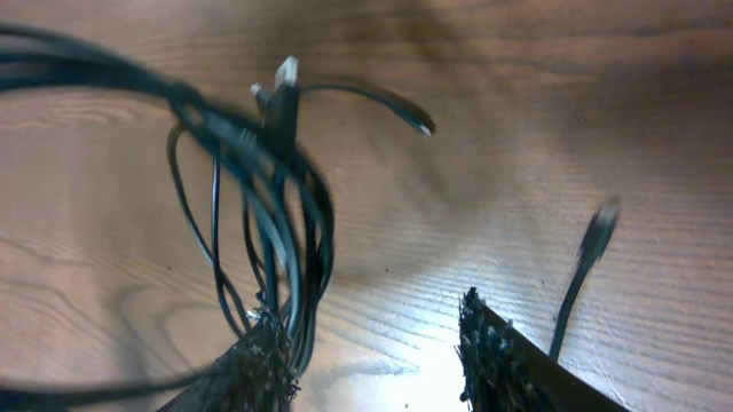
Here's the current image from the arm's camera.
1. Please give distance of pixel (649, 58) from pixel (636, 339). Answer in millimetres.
about 139mm
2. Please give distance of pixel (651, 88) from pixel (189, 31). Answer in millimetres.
about 390mm
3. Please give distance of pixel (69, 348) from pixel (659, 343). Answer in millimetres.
about 626mm
